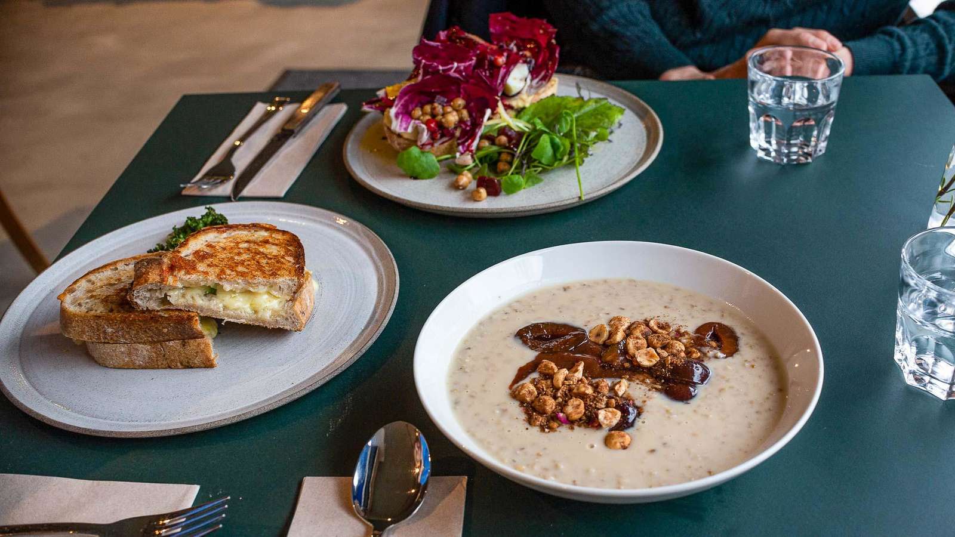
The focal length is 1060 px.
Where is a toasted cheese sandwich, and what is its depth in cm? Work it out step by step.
Location: (230, 277)
Edges: (135, 275), (314, 283)
Size in pixels = √((314 − 135)² + (283 − 275)²) = 179 px
Actual size ≈ 11.6 cm
Depth = focal length × actual size / size in pixels = 1060 × 11.6 / 179 = 68.7 cm
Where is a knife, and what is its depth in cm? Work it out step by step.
Location: (286, 133)
Edges: (229, 196), (334, 82)
Size in pixels = √((334 − 229)² + (196 − 82)²) = 155 px
Actual size ≈ 13.9 cm
Depth = focal length × actual size / size in pixels = 1060 × 13.9 / 155 = 95.1 cm
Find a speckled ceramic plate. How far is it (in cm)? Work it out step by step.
Location: (530, 201)
Edges: (358, 181), (659, 146)
Size in pixels = √((659 − 358)² + (181 − 146)²) = 303 px
Actual size ≈ 24.4 cm
Depth = focal length × actual size / size in pixels = 1060 × 24.4 / 303 = 85.4 cm
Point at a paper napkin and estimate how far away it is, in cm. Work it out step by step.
Location: (344, 519)
Edges: (296, 510), (462, 508)
Size in pixels = √((462 − 296)² + (510 − 508)²) = 166 px
Actual size ≈ 9.0 cm
Depth = focal length × actual size / size in pixels = 1060 × 9.0 / 166 = 57.5 cm
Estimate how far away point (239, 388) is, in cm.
64.2
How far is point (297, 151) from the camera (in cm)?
91.9
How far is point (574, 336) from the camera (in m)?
0.635
